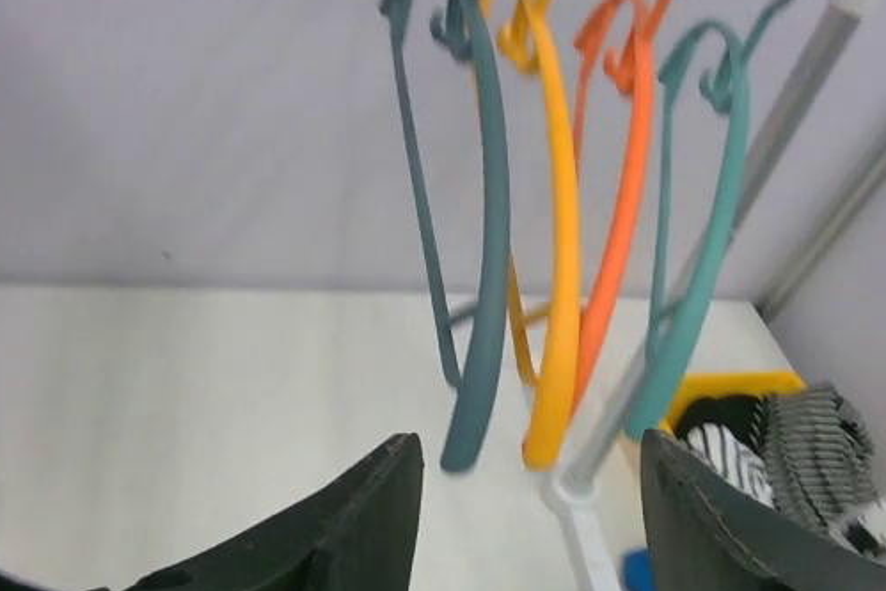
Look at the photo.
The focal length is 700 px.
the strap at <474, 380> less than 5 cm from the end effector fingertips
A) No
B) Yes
A

